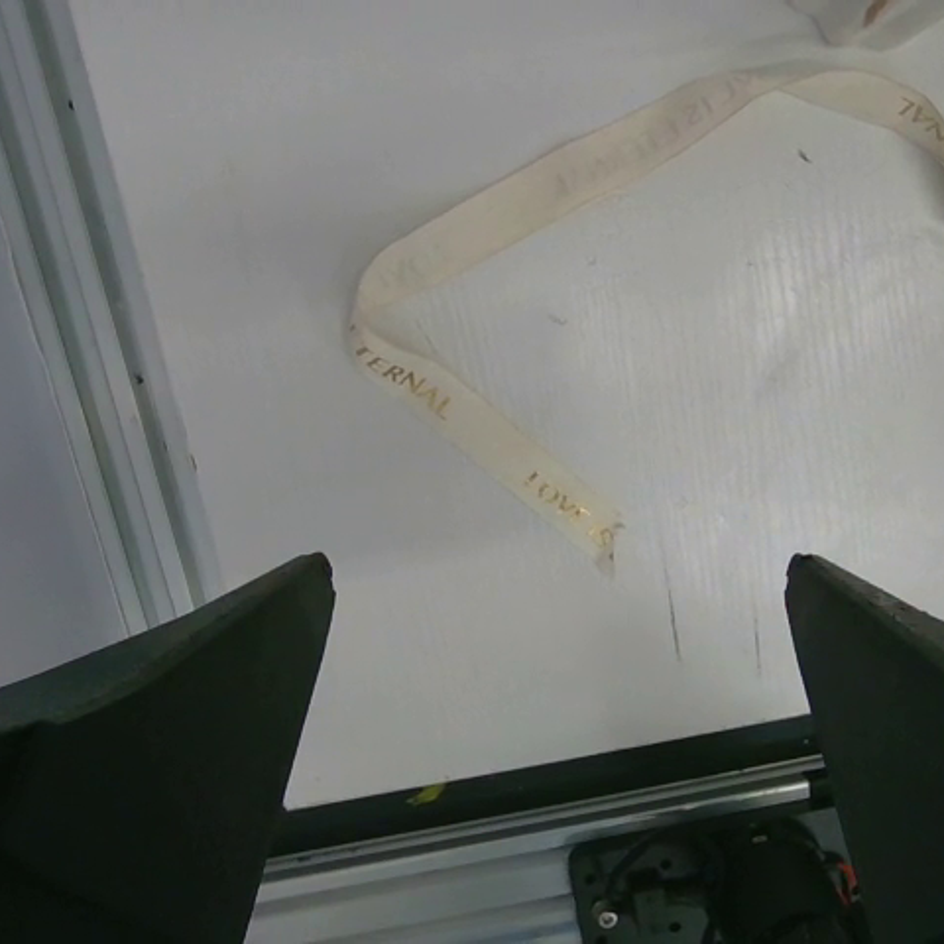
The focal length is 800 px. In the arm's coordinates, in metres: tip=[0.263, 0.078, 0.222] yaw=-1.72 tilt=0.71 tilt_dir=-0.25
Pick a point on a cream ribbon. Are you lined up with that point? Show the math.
Cream ribbon: pixel (614, 156)
Spot straight below the gripper: (532, 437)
Gap right in the image ≈ 0.036 m
Gap up in the image ≈ 0.120 m
Image right, in the arm's axes = (cos(yaw), sin(yaw)) = (cos(-1.72), sin(-1.72)) = (-0.149, -0.989)
Image up, in the arm's axes = (-sin(yaw), cos(yaw)) = (0.989, -0.149)
Move = gap right × image right + gap up × image up = 0.036 × (-0.149, -0.989) + 0.120 × (0.989, -0.149) = (0.113, -0.053) m
Target = tip + move = (0.263, 0.078) + (0.113, -0.053) = (0.376, 0.025) m
Distance to move = √(0.113² + (-0.053)²) = 0.125 m
Lined up (within 0.02 m)? 0.125 ≥ 0.02, so no
